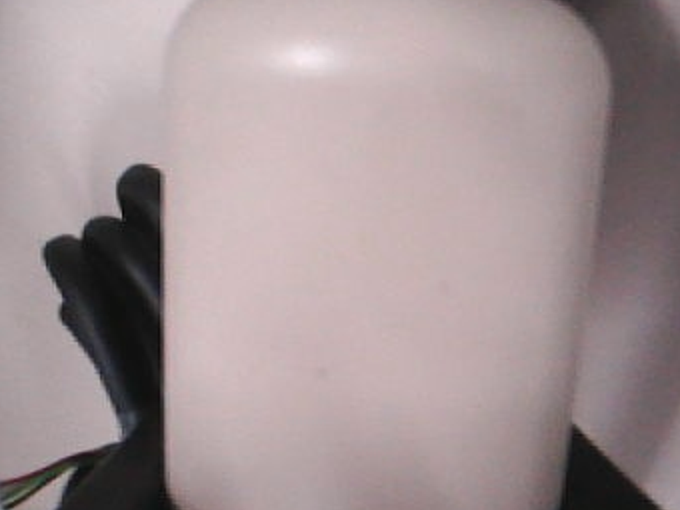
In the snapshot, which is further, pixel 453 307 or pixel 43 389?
pixel 43 389

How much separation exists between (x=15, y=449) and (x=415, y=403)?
5.96 inches

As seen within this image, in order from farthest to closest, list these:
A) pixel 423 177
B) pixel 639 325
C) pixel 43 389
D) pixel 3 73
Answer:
pixel 43 389 → pixel 3 73 → pixel 639 325 → pixel 423 177

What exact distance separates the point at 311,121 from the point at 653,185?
0.235 ft

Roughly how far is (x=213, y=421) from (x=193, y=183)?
23 millimetres

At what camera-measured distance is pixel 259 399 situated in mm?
94

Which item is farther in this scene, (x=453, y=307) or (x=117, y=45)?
(x=117, y=45)

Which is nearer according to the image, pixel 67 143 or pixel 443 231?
pixel 443 231

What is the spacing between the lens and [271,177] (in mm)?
91

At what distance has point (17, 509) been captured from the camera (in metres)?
0.223

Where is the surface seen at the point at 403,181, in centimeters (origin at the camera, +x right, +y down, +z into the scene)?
(0.6, -0.7, 8.9)

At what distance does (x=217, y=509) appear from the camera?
9.7 cm

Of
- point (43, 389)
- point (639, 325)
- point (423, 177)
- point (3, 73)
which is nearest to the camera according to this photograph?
point (423, 177)

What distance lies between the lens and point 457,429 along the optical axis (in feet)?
0.303

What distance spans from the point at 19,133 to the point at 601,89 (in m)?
0.121

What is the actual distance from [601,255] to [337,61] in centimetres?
7.5

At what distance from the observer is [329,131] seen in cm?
8.8

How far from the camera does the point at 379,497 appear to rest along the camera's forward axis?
93 millimetres

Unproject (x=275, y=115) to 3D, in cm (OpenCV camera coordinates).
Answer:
(-0.6, -1.3, 9.0)

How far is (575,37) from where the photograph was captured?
93mm

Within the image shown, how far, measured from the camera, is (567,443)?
0.104m

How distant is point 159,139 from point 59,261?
3.3 cm

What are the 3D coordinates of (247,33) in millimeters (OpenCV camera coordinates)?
(-9, -20, 91)
